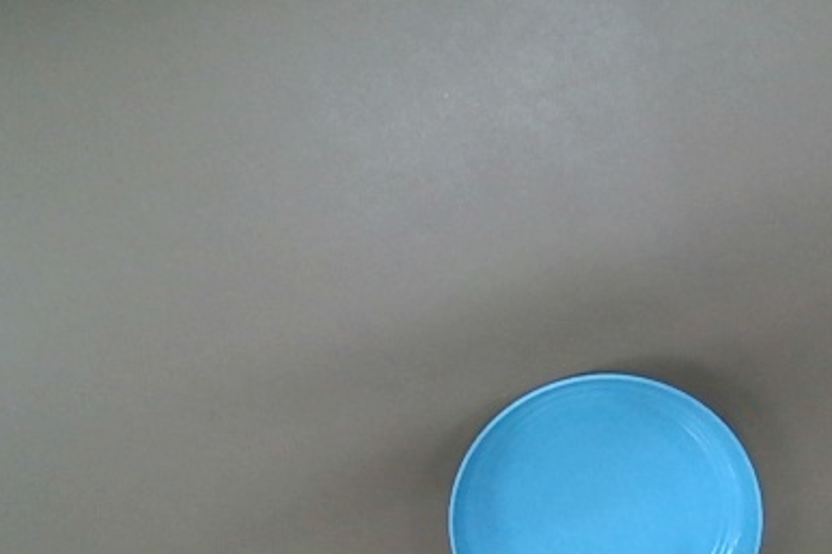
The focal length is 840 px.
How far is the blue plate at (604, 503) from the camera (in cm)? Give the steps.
Actual size ≈ 19.6 cm
Opposite edges: (451, 519), (761, 519)
Size in the image = 761 − 451 = 310 px
Distance from the camera = focal length × actual size ÷ size in the image = 840 × 19.6 ÷ 310 = 53.1 cm
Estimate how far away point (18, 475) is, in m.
0.547
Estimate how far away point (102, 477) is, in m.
0.547
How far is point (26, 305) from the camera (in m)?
0.527
